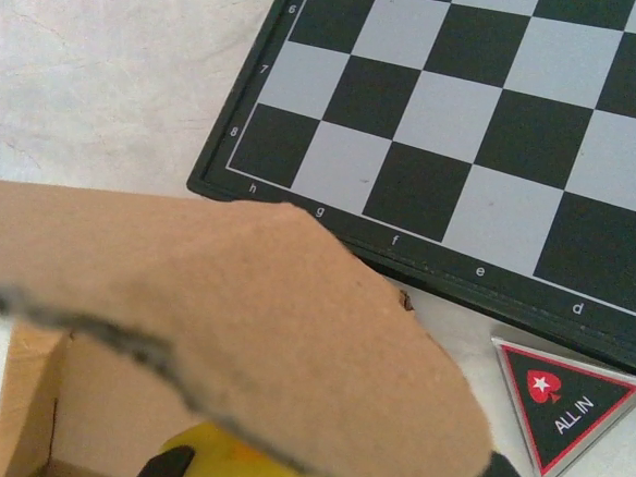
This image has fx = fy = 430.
i need the depth for the triangular token @ x=569, y=396
Use meters. Digits only. 0.194
Pick the nearer of point x=126, y=163 and point x=298, y=147. point x=298, y=147
How far off is point x=403, y=121 from whoever took this picture? Use meters. Digits only. 0.209
Need depth of point x=505, y=131 from the camera. Use meters. Digits only. 0.195
What's the distance between the triangular token @ x=569, y=396 and point x=505, y=131? Use meters. Digits only. 0.125
Give me the depth of point x=550, y=232. Use meters. Digits only. 0.180
Work out how far point x=371, y=139 is from the camera's viewpoint. Use meters. Digits only. 0.212
Could you estimate how far point x=589, y=22 is from the camera? Use meters. Digits only. 0.195
